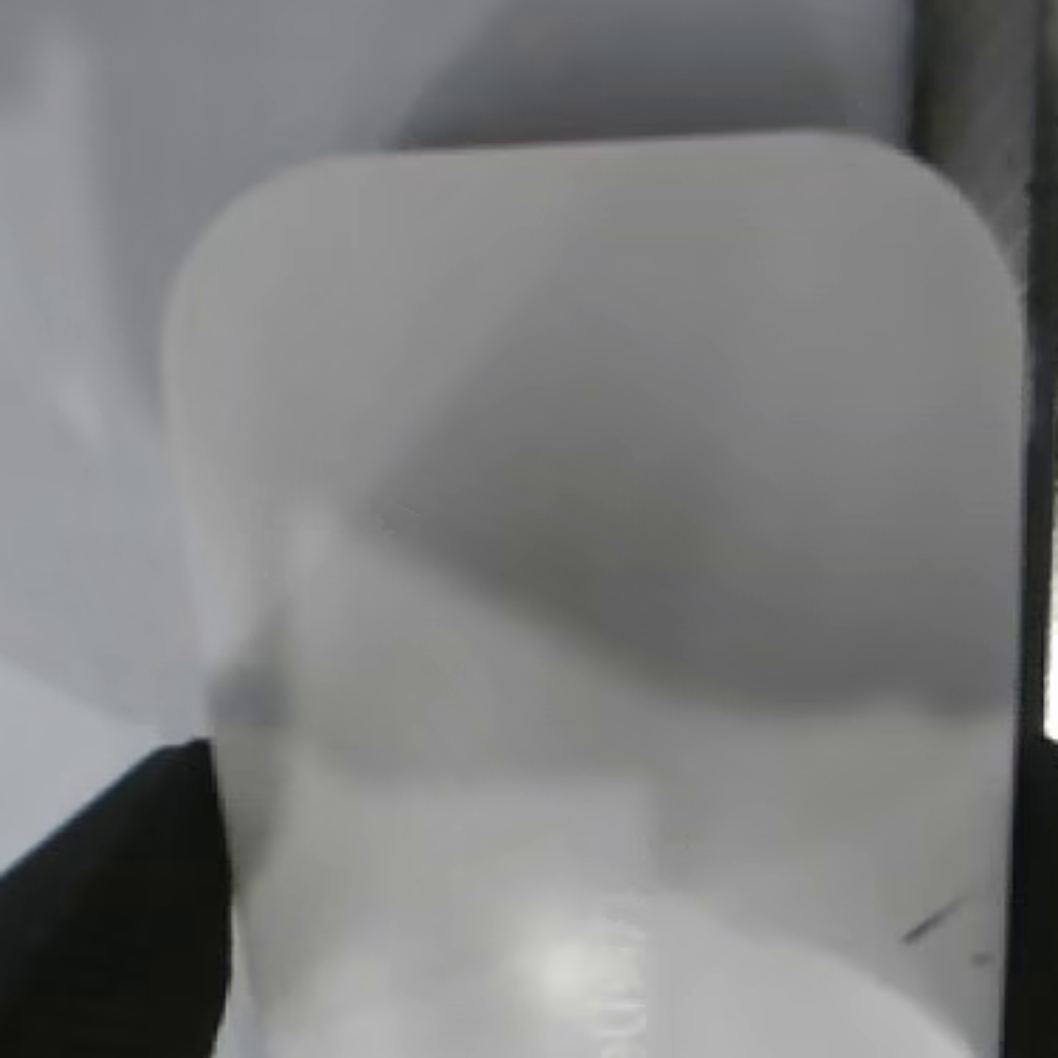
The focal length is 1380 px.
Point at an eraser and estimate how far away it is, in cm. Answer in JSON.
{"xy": [602, 678], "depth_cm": 10.7}
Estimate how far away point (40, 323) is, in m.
0.131
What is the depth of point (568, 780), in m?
0.109
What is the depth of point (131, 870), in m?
0.098
